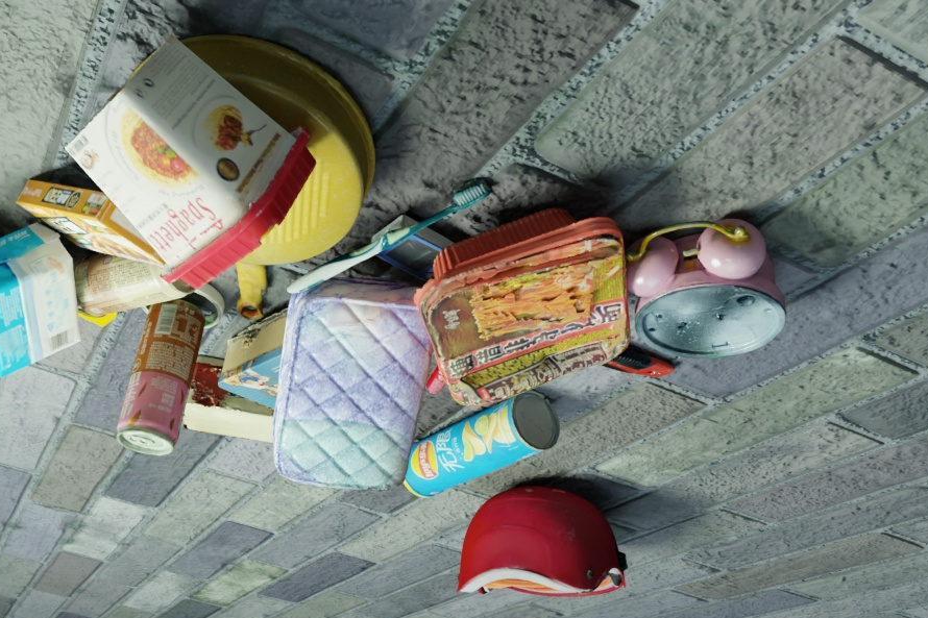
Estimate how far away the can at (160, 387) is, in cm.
92.6
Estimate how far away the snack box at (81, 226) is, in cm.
79.4
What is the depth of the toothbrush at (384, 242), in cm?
77.8
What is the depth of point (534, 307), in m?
0.749
